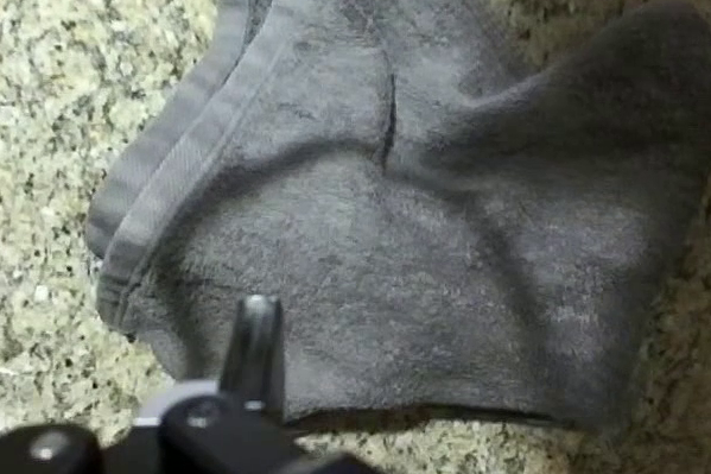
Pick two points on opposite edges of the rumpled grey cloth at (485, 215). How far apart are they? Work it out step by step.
Physical span ≈ 30.8 cm
Edge pixels: (181, 81), (658, 291)
Span in the image = √((658 − 181)² + (291 − 81)²) = 521 px
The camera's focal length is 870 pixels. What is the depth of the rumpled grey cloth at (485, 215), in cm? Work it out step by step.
Distance from the camera = focal length × physical span / span in the image = 870 × 30.8 / 521 = 51.4 cm
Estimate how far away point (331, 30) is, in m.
0.484
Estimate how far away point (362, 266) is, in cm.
52.1
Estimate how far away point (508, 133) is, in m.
0.505
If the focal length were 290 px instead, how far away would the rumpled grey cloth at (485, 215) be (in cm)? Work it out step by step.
Distance from the camera = focal length × physical span / span in the image = 290 × 30.8 / 521 = 17.1 cm
